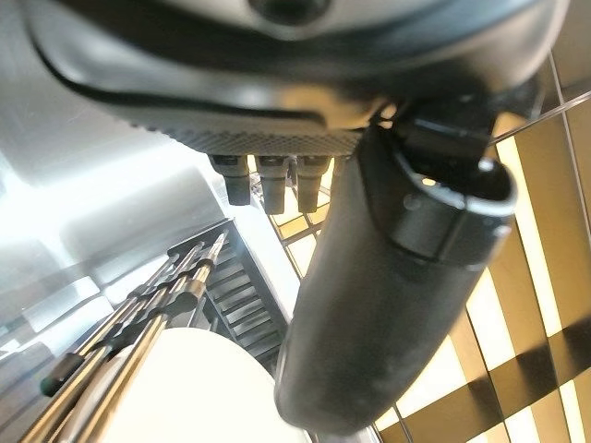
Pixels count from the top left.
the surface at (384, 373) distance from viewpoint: 68mm.
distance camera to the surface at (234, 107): 54mm.
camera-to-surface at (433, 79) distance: 47mm.
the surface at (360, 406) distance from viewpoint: 75mm.
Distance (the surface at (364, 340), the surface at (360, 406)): 24mm.
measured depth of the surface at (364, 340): 65mm.
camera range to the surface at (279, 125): 61mm.
